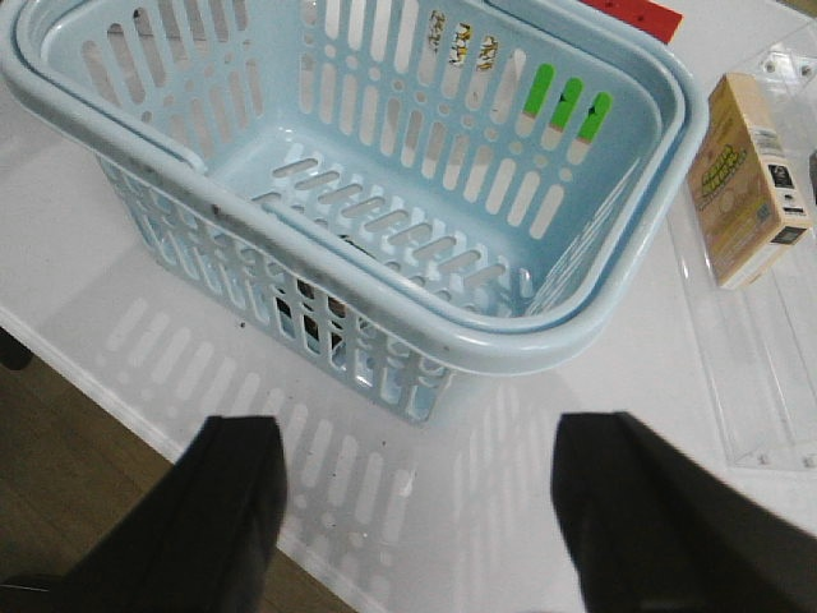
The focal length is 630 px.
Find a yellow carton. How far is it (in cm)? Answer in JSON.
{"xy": [747, 180], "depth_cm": 46.2}
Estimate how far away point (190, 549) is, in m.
0.078
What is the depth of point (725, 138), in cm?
49.3
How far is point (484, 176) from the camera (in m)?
0.462
